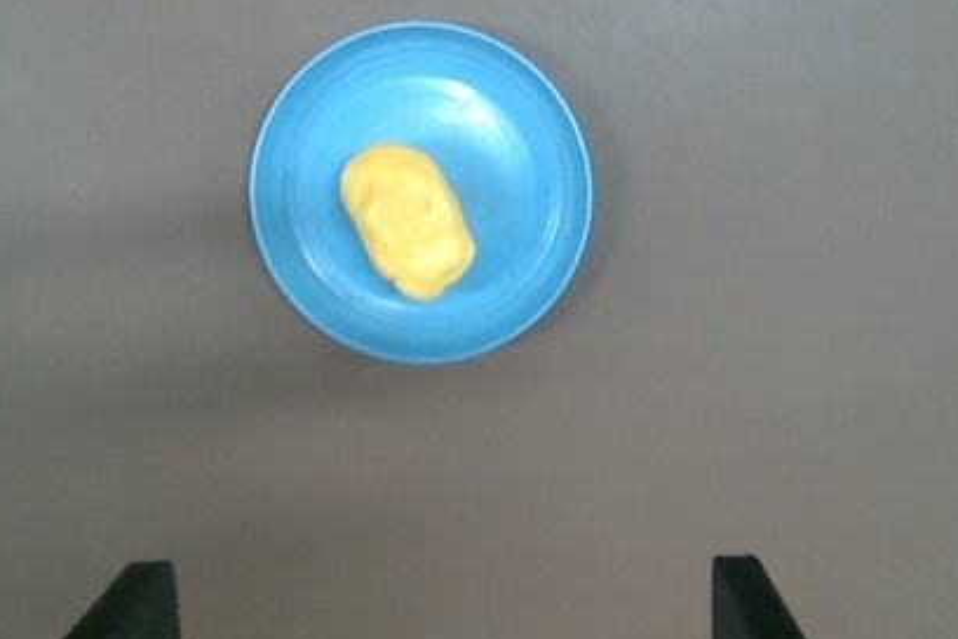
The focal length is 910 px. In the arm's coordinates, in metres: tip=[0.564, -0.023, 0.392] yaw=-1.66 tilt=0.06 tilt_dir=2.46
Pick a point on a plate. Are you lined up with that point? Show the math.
Plate: pixel (510, 182)
Spot straight below the gripper: (502, 238)
Offset right in the image ≈ 0.006 m
Offset up in the image ≈ 0.034 m
Image right, in the arm's axes = (cos(yaw), sin(yaw)) = (cos(-1.66), sin(-1.66)) = (-0.089, -0.996)
Image up, in the arm's axes = (-sin(yaw), cos(yaw)) = (0.996, -0.089)
Move = offset right × image right + offset up × image up = 0.006 × (-0.089, -0.996) + 0.034 × (0.996, -0.089) = (0.033, -0.009) m
Target = tip + move = (0.564, -0.023) + (0.033, -0.009) = (0.597, -0.032) m
Length of the move = √(0.033² + (-0.009)²) = 0.034 m
Lined up (within 0.02 m)? 0.034 ≥ 0.02, so no
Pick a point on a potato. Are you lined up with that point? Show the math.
Potato: pixel (402, 219)
Spot straight below the gripper: (502, 238)
Offset right in the image ≈ -0.054 m
Offset up in the image ≈ 0.017 m
Image right, in the arm's axes = (cos(yaw), sin(yaw)) = (cos(-1.66), sin(-1.66)) = (-0.089, -0.996)
Image up, in the arm's axes = (-sin(yaw), cos(yaw)) = (0.996, -0.089)
Move = offset right × image right + offset up × image up = -0.054 × (-0.089, -0.996) + 0.017 × (0.996, -0.089) = (0.022, 0.052) m
Target = tip + move = (0.564, -0.023) + (0.022, 0.052) = (0.586, 0.029) m
Length of the move = √(0.022² + 0.052²) = 0.056 m
Lined up (within 0.02 m)? 0.056 ≥ 0.02, so no
